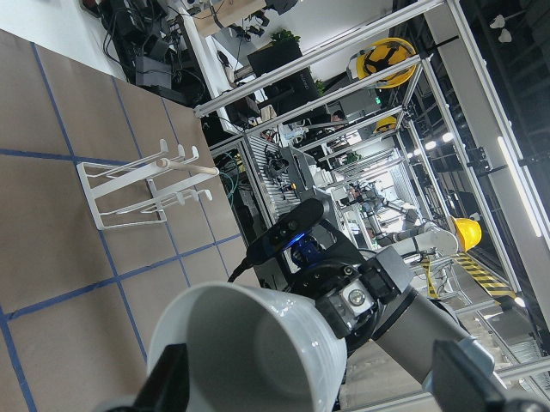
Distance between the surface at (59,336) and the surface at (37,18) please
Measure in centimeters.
~74.0 centimetres
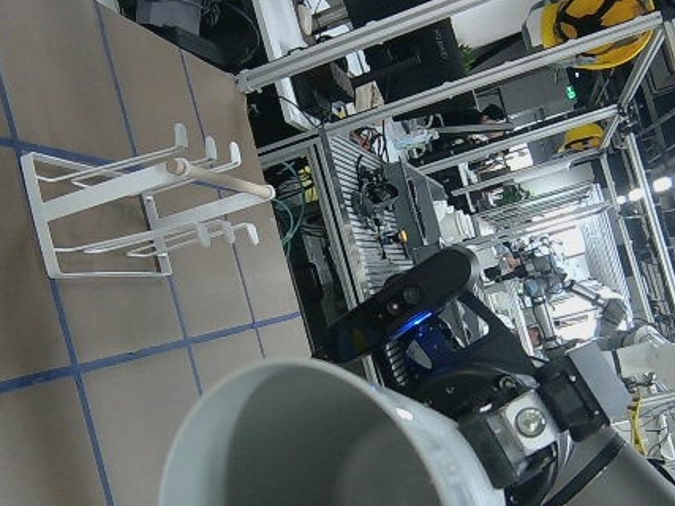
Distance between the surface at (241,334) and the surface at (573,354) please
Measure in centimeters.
~93.5 centimetres
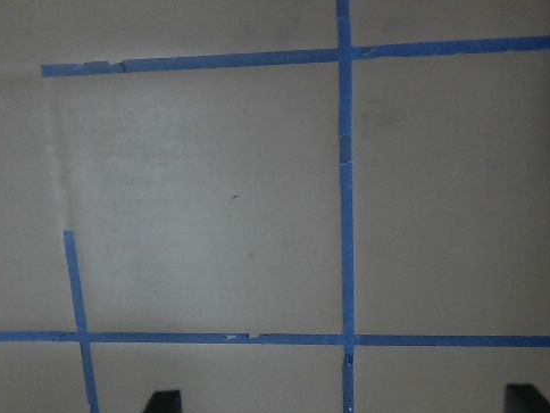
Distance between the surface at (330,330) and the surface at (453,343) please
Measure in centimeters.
~10.6 centimetres
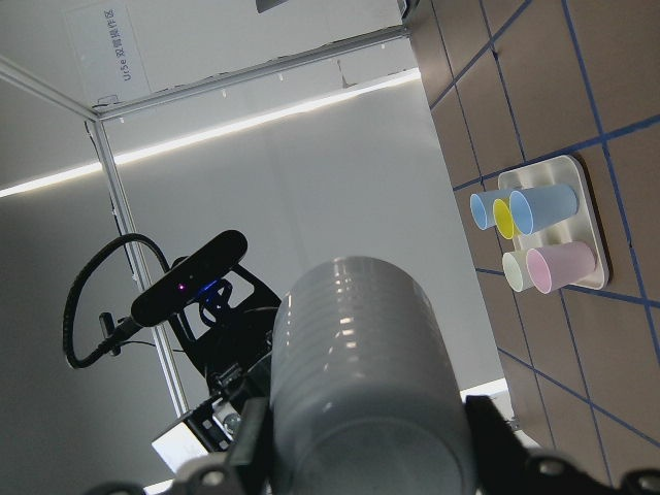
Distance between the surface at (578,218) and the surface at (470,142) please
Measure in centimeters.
~42.1 centimetres
